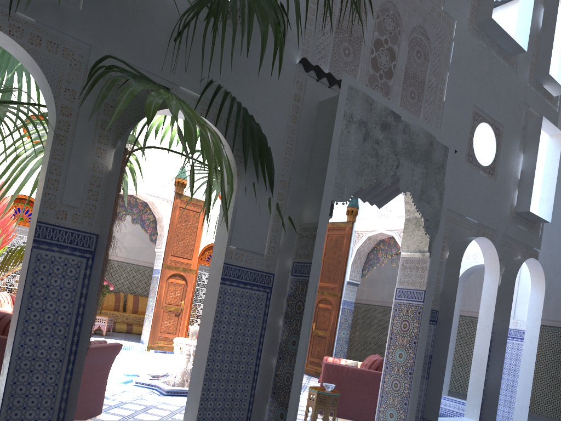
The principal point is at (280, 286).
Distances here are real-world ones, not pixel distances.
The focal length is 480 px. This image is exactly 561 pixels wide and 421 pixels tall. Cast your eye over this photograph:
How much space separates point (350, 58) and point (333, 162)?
3.14ft

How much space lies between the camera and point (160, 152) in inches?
290

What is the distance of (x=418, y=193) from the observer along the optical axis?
11.4 ft

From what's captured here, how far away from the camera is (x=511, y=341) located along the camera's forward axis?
5327mm

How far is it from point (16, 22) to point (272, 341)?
2.14m

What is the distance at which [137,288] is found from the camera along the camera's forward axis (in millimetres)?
9660

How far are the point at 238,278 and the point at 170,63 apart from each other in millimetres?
1241

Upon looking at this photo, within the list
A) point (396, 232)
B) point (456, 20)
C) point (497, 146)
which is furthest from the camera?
point (396, 232)

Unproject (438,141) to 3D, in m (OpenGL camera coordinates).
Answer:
(1.18, 1.08, -3.57)

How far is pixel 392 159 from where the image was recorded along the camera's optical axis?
3273 millimetres

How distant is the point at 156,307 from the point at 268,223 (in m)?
4.83

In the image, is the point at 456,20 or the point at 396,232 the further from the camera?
the point at 396,232

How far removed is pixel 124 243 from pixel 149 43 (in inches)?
290

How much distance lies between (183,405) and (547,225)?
6301 mm

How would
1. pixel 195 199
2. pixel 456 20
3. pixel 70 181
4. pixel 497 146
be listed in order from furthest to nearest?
pixel 195 199 > pixel 497 146 > pixel 456 20 > pixel 70 181

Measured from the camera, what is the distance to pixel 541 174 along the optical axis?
5380mm

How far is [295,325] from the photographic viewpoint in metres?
3.05

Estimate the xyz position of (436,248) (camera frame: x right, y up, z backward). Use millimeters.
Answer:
(1187, 286, -3641)

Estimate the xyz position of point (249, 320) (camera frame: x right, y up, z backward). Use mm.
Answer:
(-192, -212, -2984)

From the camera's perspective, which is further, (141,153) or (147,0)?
(141,153)

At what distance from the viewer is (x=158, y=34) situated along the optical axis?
99.2 inches

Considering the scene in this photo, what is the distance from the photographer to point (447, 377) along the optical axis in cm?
600

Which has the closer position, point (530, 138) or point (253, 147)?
point (253, 147)
